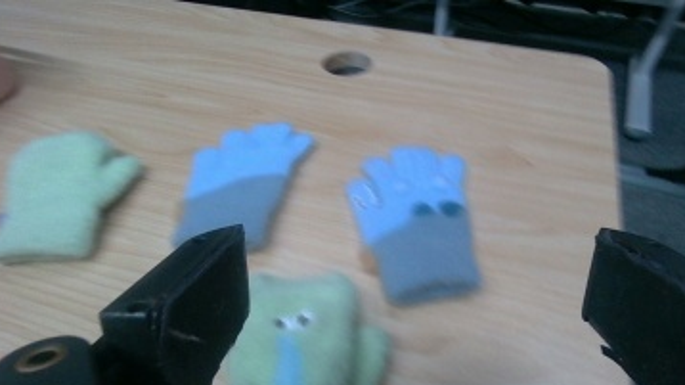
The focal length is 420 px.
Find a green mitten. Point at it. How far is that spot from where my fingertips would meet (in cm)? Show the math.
Where the fingertips would meet: at (407, 253), depth ≈ 11.2 cm
Green mitten: at (71, 175), depth ≈ 28.2 cm
Forward = object depth - fingertip depth = 28.2 - 11.2 = 17.0 cm
Right of the fingertips ≈ -21.5 cm
Down from the fingertips ≈ -4.3 cm
Distance = √(forward² + right² + down²) = √(17.0² + (-21.5)² + (-4.3)²) = 27.7 cm
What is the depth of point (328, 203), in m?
0.291
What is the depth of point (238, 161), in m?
0.305
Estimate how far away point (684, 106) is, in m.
1.396
